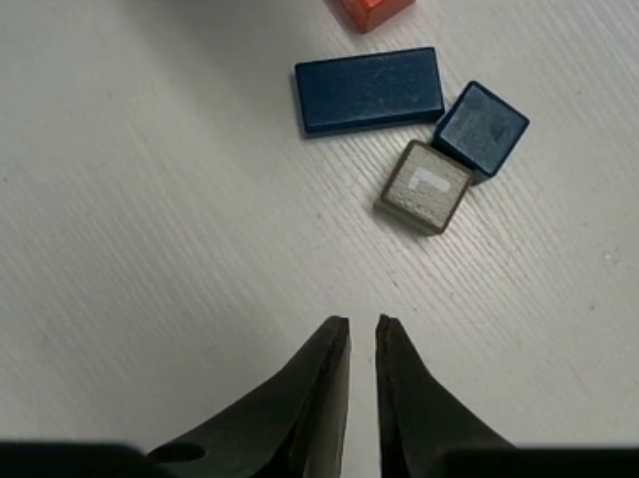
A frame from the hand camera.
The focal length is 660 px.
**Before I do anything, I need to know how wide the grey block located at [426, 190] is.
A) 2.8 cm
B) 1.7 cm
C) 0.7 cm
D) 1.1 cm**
A

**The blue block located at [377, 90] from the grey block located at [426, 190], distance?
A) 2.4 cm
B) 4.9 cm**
B

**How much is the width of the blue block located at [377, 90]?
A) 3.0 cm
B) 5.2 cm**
A

